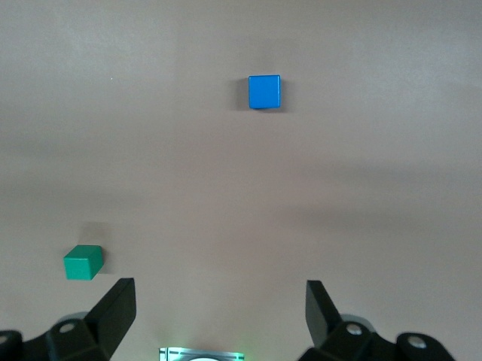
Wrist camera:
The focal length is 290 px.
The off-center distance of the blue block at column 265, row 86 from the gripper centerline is 5 cm right.
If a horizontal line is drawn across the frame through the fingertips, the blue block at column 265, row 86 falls above it.
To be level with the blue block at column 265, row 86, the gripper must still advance 31 cm.
